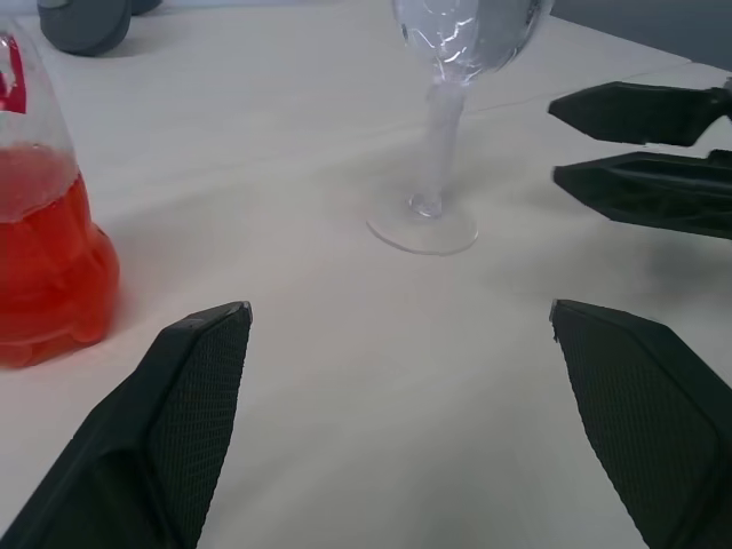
Q: Please determine how far apart the point at x=661, y=135 and the bottle at x=45, y=263 are. (Unit: inches)
A: 10.7 inches.
Q: depth of the bottle at x=45, y=263
(Unit: inches)
A: 6.3 inches.
Q: Identify whichever of the point at x=468, y=253 and the point at x=69, y=352 lies farther from the camera.
A: The point at x=468, y=253.
Q: am i right that the point at x=661, y=135 is further from camera than the point at x=461, y=240
Return a boolean.
A: False
Q: How far from the camera would you say the point at x=581, y=190 is, in inches?
A: 7.8 inches.
Q: What depth would a depth sensor at the camera report for the point at x=93, y=309, in inches?
A: 7.2 inches.
